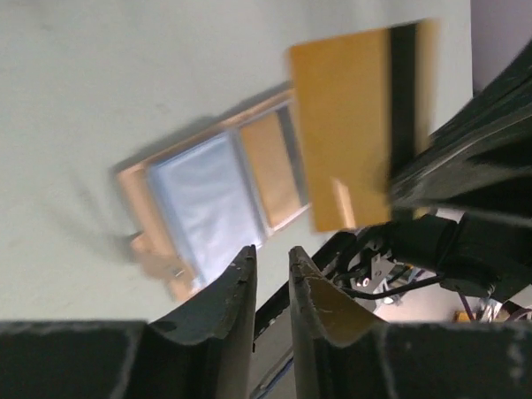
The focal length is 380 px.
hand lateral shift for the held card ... right 3.0 cm
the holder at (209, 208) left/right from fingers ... left 4.6 cm
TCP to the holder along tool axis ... 9.2 cm
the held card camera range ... 14.4 cm
